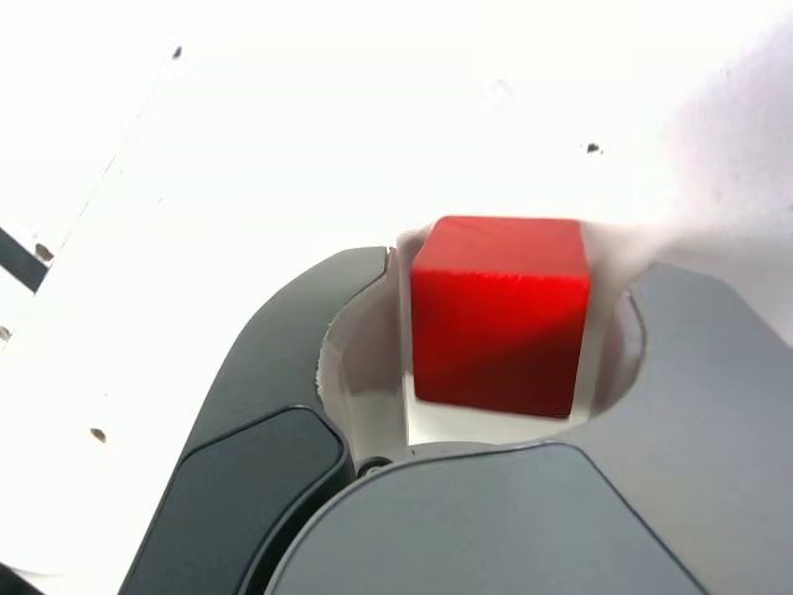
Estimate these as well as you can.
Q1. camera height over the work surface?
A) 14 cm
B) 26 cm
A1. A

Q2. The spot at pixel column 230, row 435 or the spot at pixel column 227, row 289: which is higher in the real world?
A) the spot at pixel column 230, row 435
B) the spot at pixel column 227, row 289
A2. A

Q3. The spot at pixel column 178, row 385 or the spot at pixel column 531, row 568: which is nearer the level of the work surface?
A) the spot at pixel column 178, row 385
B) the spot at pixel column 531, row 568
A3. A

